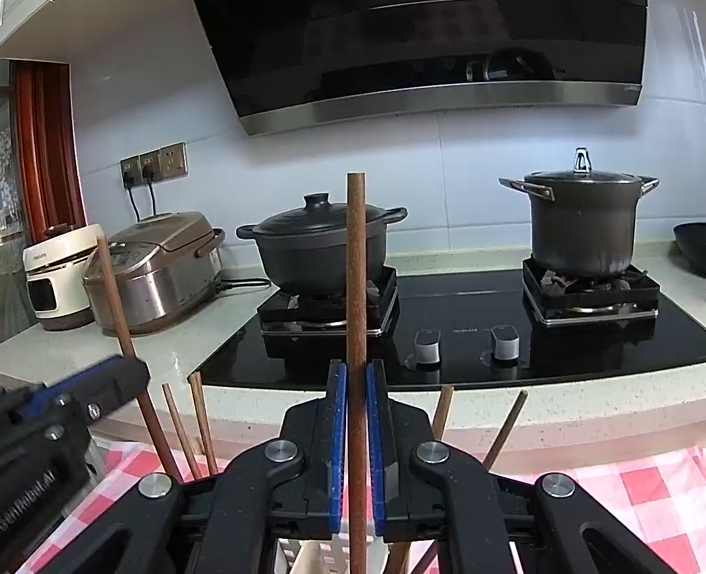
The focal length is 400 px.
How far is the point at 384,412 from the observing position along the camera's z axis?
9.6 cm

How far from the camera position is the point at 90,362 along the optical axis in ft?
2.134

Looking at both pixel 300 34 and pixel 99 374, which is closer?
pixel 99 374

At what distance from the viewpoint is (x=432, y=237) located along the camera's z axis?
3.088 feet

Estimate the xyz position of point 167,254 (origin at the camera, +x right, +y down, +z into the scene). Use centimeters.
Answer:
(-37.9, -6.4, 75.9)

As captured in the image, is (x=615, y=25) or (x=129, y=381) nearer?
(x=129, y=381)

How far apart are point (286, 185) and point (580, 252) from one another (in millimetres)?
701

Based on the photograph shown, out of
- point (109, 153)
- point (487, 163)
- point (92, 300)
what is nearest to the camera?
point (92, 300)

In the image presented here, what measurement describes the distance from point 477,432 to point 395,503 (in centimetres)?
36.0

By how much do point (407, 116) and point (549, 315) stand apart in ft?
1.821

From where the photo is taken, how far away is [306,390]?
503 mm

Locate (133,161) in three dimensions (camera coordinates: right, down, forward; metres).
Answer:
(-0.659, -0.371, 1.036)

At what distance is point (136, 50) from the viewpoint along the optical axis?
0.923 metres

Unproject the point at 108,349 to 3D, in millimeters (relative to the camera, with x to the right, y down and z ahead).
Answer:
(-495, 131, 703)

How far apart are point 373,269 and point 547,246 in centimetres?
29.2

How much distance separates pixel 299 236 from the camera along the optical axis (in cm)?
60.5

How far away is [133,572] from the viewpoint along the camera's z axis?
0.047 metres

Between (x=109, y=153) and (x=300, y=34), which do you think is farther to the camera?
(x=109, y=153)

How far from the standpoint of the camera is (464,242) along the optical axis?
0.929 meters

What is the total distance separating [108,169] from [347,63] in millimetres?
856

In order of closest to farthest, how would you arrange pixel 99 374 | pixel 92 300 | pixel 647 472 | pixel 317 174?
pixel 99 374, pixel 647 472, pixel 92 300, pixel 317 174

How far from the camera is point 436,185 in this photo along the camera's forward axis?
897mm

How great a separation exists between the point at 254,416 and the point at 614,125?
0.959 meters
